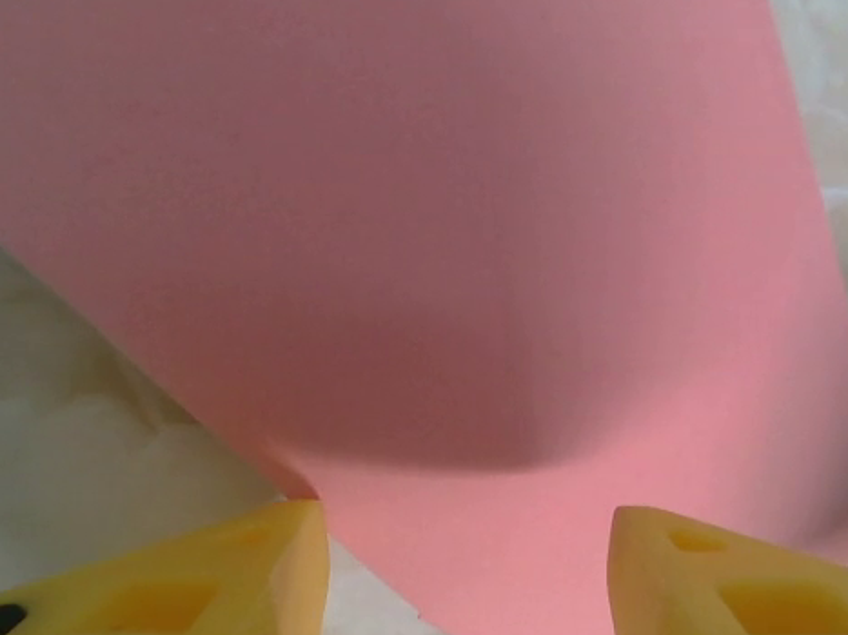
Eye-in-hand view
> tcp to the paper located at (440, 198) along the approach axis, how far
0.8 inches
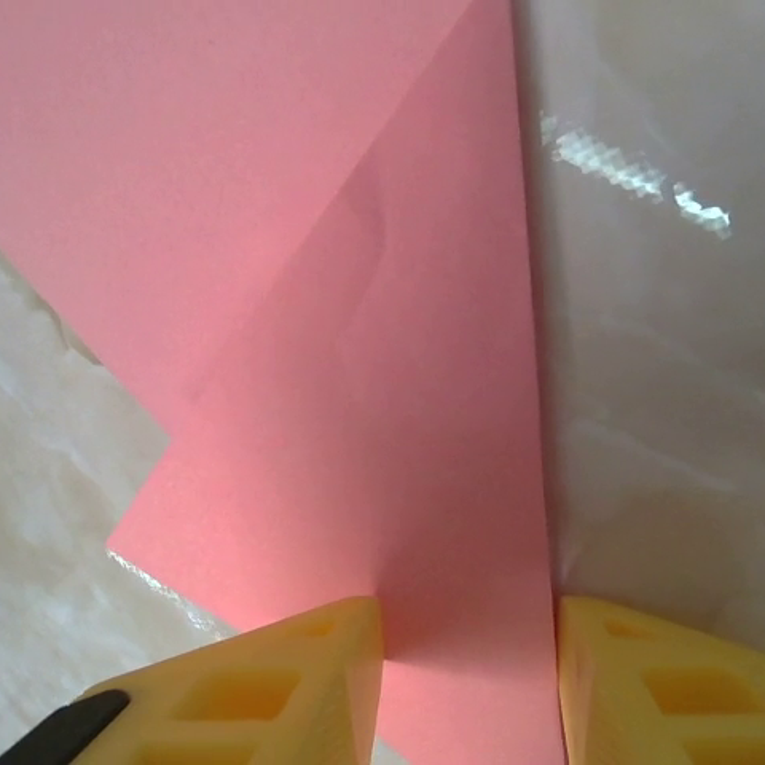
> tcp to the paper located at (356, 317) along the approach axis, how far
0.7 inches
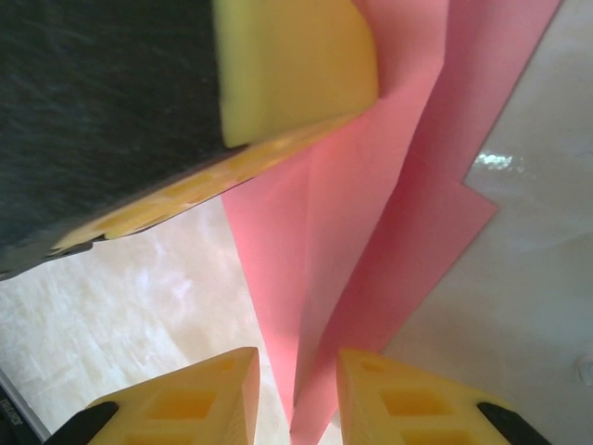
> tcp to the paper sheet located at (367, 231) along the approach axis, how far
0.5 inches
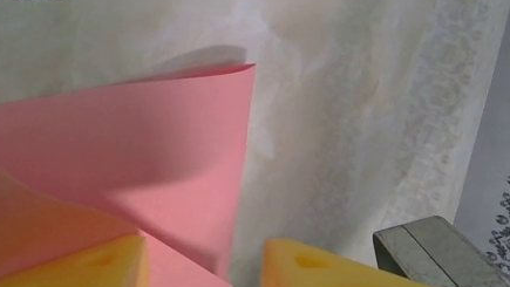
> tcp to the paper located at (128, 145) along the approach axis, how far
0.4 inches
